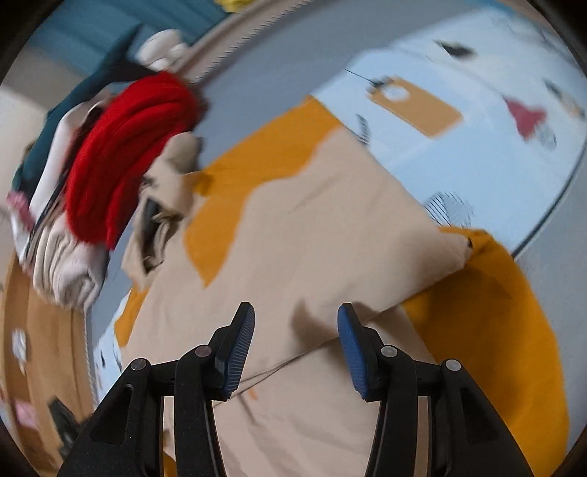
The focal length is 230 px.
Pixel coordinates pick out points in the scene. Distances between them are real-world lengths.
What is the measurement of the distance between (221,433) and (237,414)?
46mm

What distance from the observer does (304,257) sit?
0.593 ft

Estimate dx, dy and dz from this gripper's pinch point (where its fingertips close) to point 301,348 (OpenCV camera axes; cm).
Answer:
(0.4, 4.2, 3.8)

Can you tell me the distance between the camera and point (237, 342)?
0.09 m

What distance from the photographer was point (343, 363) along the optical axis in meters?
0.15

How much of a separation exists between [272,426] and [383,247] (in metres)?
0.19

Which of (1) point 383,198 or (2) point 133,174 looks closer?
(1) point 383,198

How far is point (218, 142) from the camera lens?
0.38 meters

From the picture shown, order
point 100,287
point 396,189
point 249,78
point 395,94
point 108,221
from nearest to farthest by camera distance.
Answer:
point 396,189 → point 395,94 → point 249,78 → point 108,221 → point 100,287

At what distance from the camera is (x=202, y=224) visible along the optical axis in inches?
10.38

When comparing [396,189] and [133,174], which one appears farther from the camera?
[133,174]

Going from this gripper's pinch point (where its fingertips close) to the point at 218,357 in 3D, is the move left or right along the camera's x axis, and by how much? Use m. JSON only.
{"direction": "left", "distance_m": 0.029}

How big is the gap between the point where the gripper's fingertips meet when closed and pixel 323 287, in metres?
0.04

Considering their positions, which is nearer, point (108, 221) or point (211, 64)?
point (108, 221)

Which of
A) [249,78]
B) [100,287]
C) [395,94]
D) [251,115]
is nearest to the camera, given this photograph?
[395,94]

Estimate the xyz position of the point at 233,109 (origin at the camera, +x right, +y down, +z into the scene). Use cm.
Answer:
(-12.5, -28.6, 39.3)

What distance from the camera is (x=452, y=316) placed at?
0.392ft

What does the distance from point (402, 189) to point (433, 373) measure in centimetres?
12.5

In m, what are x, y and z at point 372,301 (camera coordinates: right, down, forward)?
(0.052, 0.036, 0.143)

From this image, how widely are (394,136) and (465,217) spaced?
10.8cm

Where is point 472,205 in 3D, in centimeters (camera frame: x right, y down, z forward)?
(14.3, -3.5, 13.8)

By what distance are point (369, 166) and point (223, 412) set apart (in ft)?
0.94

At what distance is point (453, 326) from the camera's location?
11.7cm

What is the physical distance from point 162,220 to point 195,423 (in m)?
0.35

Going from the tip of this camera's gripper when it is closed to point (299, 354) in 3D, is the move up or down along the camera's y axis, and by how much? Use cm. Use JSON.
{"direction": "down", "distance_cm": 4.8}

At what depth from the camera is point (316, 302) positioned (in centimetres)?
16.3

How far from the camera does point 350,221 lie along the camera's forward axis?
0.16m
